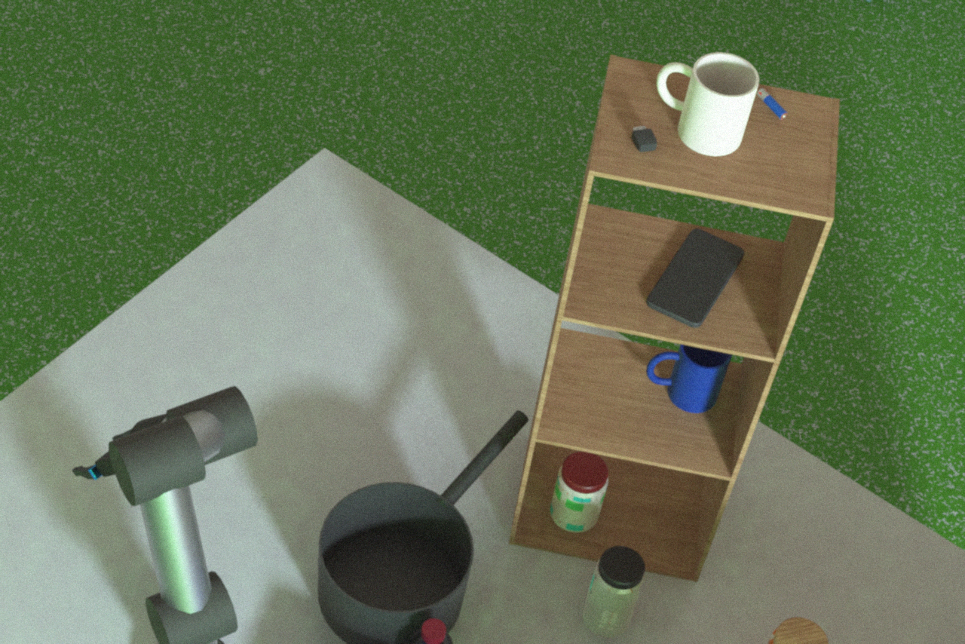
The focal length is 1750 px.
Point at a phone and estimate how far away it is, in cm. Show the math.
Position in the image: (695, 277)
Opposite edges: (670, 262), (720, 293)
Size in the image = √((720 − 670)² + (293 − 262)²) = 59 px
Actual size ≈ 7.1 cm
Distance from the camera = focal length × actual size / size in the image = 1750 × 7.1 / 59 = 210.6 cm
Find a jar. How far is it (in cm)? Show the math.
Position in the image: (579, 492)
Opposite edges: (556, 485), (603, 497)
Size in the image = √((603 − 556)² + (497 − 485)²) = 49 px
Actual size ≈ 6.6 cm
Distance from the camera = focal length × actual size / size in the image = 1750 × 6.6 / 49 = 235.7 cm
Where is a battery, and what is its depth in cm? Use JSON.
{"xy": [772, 103], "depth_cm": 194.5}
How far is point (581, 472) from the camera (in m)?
2.355
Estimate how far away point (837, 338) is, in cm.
362.1
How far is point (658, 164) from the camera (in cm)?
187.6
